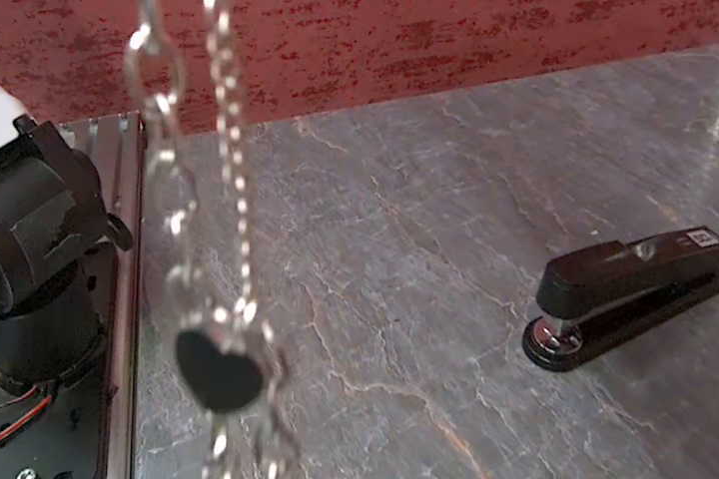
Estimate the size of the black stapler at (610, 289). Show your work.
Real span ≈ 14.2 cm
Edges: (523, 335), (716, 234)
Apparent span = √((716 - 523)² + (335 - 234)²) = 218 px
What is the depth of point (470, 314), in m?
0.45
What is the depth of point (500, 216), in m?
0.53
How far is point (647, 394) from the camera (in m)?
0.39
